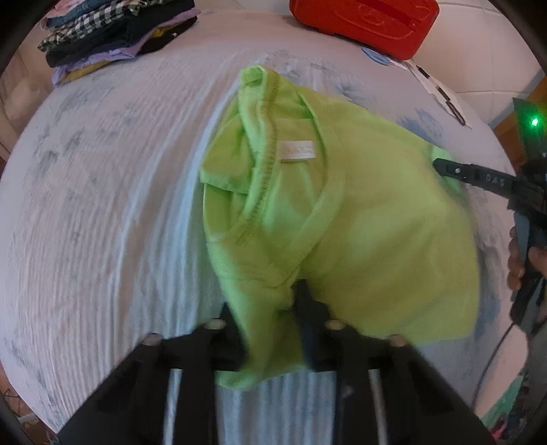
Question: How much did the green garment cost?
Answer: The photo doesn't show what the garment cost, so I can't tell.

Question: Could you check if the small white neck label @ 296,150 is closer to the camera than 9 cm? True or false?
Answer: false

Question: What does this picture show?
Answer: A lime-green garment lies crumpled on a pale striped surface, with a dark gripper in front, another gripper holding the garment at the right, a pile of folded cloths at the top left and a red object at the top.

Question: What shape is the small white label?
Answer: Roughly rectangular.

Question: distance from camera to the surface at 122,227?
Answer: 14.0 cm

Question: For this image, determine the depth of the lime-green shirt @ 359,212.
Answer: 14.1 cm

